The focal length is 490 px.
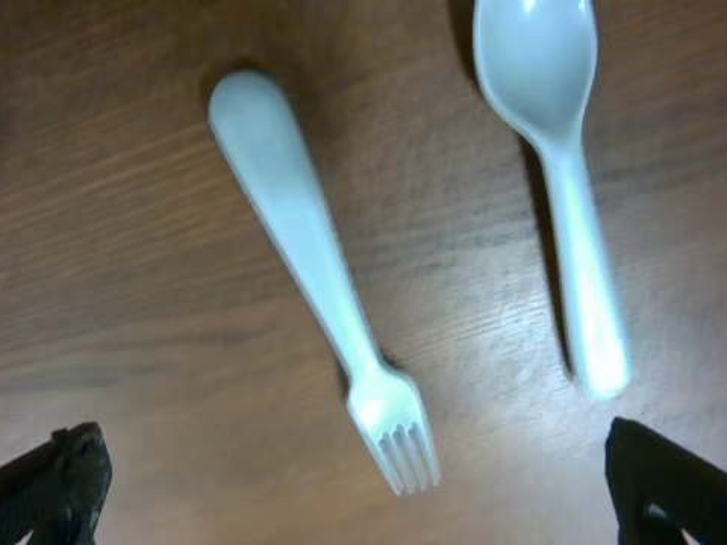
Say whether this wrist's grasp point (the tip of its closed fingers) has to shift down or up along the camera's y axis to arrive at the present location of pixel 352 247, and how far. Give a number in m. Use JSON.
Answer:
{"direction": "up", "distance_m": 0.043}

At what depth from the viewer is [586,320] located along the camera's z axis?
0.569 ft

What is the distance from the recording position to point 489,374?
0.190m

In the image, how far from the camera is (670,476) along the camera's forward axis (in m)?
0.078

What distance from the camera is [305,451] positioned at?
19.8 cm

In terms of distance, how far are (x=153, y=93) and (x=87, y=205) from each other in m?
0.041

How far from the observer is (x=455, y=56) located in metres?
0.141

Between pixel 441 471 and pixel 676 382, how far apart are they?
0.101 m

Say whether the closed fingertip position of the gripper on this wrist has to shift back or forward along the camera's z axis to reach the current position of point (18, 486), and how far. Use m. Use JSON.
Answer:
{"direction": "back", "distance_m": 0.026}

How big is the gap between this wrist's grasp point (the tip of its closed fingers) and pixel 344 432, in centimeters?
10.5

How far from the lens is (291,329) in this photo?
173 mm

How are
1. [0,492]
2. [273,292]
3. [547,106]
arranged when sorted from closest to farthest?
[0,492] → [547,106] → [273,292]

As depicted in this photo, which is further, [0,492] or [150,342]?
[150,342]

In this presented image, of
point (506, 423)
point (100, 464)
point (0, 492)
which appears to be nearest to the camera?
point (0, 492)

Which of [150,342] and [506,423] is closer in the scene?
[150,342]

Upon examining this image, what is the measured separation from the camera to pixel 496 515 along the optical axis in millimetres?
224

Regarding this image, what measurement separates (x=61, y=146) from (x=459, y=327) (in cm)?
14.2

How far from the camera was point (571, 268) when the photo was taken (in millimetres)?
165

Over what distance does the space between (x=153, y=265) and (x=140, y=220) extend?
0.016 metres

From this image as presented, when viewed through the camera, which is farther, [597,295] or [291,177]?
[597,295]

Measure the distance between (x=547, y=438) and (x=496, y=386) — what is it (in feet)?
0.124

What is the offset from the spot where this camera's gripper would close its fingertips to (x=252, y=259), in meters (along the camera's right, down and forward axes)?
(-0.033, -0.039, 0.066)

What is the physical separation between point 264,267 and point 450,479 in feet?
0.409

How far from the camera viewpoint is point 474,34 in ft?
0.431

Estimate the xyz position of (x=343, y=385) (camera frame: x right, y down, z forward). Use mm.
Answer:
(-8, 43, 186)

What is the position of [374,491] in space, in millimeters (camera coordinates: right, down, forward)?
(5, 94, 211)

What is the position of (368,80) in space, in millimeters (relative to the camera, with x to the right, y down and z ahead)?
(1, -55, 141)
